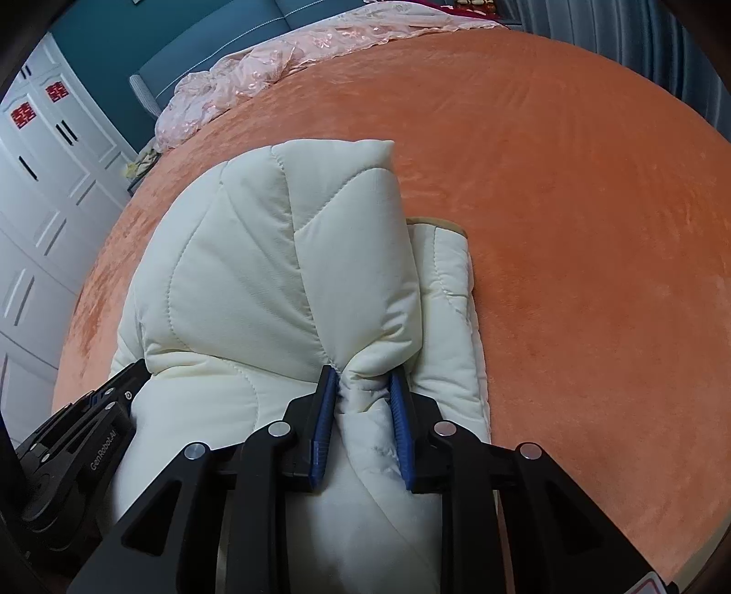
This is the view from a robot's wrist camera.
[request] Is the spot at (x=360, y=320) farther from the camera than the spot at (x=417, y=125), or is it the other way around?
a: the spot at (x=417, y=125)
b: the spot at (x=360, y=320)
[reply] a
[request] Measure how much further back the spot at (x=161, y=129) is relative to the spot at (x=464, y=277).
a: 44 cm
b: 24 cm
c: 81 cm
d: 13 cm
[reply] c
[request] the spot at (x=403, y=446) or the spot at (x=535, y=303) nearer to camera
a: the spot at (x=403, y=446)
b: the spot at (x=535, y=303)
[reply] a
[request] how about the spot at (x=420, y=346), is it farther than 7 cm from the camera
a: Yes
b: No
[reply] a
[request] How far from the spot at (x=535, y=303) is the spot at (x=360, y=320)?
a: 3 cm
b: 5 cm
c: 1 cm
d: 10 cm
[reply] d
